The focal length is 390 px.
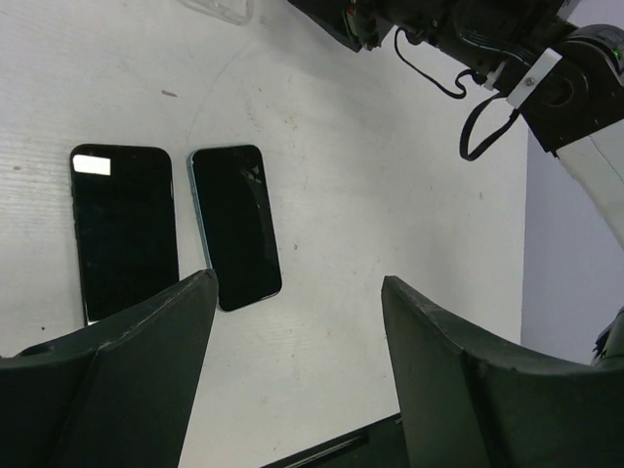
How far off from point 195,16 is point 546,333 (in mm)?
818

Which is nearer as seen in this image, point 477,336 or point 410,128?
point 477,336

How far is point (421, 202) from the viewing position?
542 mm

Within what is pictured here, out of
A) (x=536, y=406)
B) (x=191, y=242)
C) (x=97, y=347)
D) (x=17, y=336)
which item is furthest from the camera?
(x=191, y=242)

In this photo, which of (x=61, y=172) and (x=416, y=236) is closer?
(x=61, y=172)

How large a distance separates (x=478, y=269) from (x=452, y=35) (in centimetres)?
45.3

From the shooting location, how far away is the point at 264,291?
1.222ft

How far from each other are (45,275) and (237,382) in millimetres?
188

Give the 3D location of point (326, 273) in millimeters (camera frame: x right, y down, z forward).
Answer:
(16, 44, 431)

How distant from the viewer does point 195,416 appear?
13.21 inches

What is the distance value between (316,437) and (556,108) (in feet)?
1.27

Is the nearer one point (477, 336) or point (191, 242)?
point (477, 336)

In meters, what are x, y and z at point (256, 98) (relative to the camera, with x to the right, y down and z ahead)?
(-0.054, -0.131, 0.371)

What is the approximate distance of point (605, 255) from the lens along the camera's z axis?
697mm

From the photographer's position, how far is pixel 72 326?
10.82 inches

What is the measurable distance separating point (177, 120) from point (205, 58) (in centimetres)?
6.5

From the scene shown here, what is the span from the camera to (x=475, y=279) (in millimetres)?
641

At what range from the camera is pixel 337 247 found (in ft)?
1.45

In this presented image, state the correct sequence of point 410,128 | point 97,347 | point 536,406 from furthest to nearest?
point 410,128, point 97,347, point 536,406

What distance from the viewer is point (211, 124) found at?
1.122 ft

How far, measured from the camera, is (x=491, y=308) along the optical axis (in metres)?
0.68

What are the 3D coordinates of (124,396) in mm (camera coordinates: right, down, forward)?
(-39, 34, 79)

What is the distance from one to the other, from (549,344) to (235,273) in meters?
0.71
